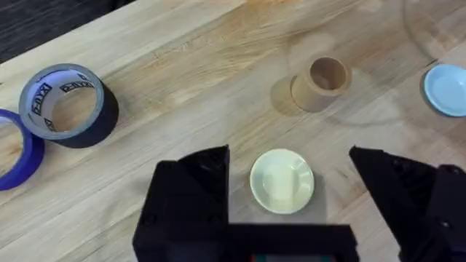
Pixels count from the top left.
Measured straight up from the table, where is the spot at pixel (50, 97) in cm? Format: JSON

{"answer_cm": 1.6}

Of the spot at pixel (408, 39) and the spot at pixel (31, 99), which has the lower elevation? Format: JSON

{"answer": "spot at pixel (408, 39)"}

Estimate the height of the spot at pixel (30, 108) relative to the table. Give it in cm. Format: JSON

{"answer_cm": 4.2}

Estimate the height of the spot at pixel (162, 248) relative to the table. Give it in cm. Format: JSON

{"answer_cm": 24.7}

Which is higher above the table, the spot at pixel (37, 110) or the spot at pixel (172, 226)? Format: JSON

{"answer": "spot at pixel (172, 226)"}

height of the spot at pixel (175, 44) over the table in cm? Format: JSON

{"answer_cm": 0.0}

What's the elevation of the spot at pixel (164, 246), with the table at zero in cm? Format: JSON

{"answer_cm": 24.8}

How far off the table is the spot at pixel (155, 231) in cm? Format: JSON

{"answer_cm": 24.4}

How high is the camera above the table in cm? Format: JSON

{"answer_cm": 33.9}

